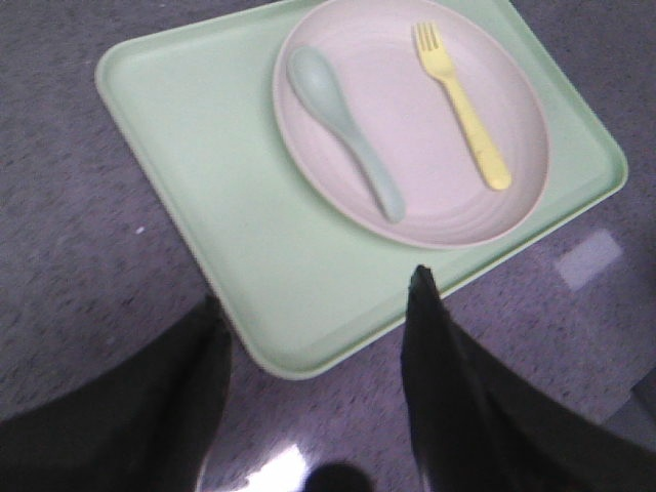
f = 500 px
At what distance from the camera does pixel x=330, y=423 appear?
That's 31.4 cm.
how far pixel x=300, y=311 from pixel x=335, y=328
Around 2.6 cm, point to point.
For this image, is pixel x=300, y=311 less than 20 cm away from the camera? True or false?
False
